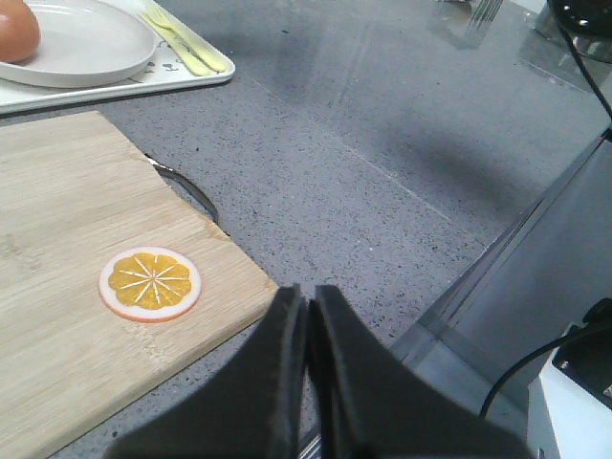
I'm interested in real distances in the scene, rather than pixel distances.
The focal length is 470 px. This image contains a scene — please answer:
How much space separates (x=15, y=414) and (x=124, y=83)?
0.346 metres

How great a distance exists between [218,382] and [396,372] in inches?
1.15

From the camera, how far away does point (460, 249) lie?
42.5 cm

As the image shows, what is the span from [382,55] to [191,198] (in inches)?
20.29

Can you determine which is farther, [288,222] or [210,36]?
[210,36]

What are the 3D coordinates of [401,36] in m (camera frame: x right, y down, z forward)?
(0.177, -0.322, 0.886)

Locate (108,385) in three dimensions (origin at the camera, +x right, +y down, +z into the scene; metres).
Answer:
(-0.100, 0.089, 0.237)

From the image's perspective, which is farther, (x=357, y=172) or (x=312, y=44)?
(x=312, y=44)

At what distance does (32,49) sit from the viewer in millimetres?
440

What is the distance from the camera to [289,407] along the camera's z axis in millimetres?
75

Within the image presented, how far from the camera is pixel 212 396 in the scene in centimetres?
7.0

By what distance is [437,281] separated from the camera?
0.382 meters

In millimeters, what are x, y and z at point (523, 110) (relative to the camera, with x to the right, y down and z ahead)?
(344, -155, 749)

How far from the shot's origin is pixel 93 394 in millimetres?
232

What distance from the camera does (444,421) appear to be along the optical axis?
2.50 inches

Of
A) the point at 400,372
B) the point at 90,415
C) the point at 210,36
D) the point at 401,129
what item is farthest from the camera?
the point at 210,36

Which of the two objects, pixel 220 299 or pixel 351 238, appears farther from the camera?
pixel 351 238

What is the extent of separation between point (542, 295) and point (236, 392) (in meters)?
1.157

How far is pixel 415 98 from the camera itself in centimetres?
67.1

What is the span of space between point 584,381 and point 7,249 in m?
0.501

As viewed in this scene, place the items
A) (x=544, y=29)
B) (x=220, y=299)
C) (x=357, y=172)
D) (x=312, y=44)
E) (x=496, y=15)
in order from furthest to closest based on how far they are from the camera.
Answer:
(x=496, y=15)
(x=544, y=29)
(x=312, y=44)
(x=357, y=172)
(x=220, y=299)

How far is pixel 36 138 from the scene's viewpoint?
0.359 meters

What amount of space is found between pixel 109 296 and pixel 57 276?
3.4 centimetres
